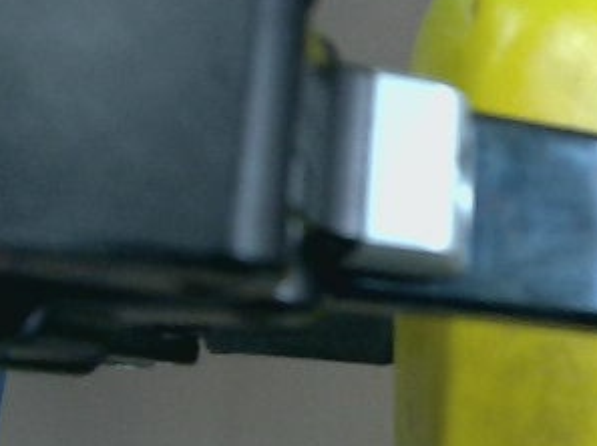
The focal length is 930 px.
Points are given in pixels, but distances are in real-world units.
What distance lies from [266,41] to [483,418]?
0.062 m

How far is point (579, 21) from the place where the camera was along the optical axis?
116mm

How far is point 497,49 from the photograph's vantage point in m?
0.115

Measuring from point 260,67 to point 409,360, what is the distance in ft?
0.209

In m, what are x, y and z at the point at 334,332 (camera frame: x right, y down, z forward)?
(0.006, 0.017, 0.143)

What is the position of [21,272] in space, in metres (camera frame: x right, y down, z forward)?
(-0.019, 0.003, 0.069)

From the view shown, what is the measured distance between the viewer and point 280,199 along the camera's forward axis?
72 mm

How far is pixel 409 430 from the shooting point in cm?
12.4

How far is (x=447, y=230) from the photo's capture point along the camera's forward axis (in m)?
0.085

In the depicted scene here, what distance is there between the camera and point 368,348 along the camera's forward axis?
0.146 metres

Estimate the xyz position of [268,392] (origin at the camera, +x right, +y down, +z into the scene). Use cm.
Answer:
(-1.4, 8.5, 47.8)

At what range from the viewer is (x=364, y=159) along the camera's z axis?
0.274ft

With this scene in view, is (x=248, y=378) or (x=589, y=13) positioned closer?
(x=589, y=13)

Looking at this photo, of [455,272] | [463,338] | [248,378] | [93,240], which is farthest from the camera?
[248,378]

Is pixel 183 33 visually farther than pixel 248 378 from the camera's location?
No

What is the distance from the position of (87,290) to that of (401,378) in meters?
0.057

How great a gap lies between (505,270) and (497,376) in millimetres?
29

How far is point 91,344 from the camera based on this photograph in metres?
0.111

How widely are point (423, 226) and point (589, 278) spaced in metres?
0.020

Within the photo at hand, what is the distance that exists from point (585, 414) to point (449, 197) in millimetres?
45

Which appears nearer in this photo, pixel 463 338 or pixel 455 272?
pixel 455 272

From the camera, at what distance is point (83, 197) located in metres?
0.068

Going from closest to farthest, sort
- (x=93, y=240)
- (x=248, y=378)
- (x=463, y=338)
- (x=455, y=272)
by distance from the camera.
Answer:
1. (x=93, y=240)
2. (x=455, y=272)
3. (x=463, y=338)
4. (x=248, y=378)
